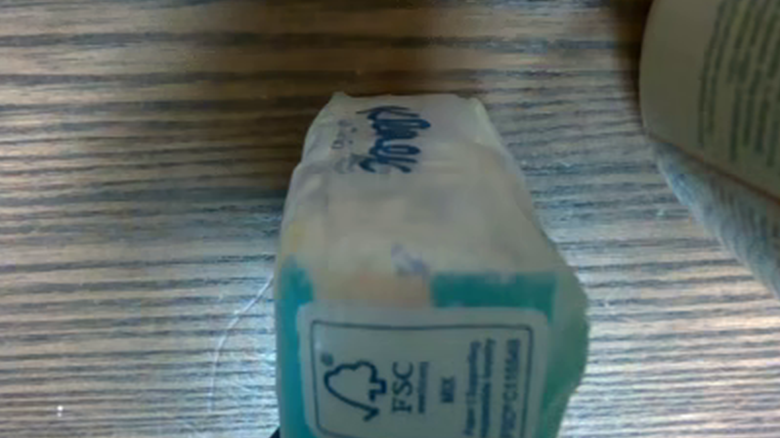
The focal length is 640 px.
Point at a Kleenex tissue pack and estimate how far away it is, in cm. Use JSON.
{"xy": [433, 302], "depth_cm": 5.3}
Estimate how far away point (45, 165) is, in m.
0.102
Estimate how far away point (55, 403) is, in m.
0.123
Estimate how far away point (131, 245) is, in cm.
10.8
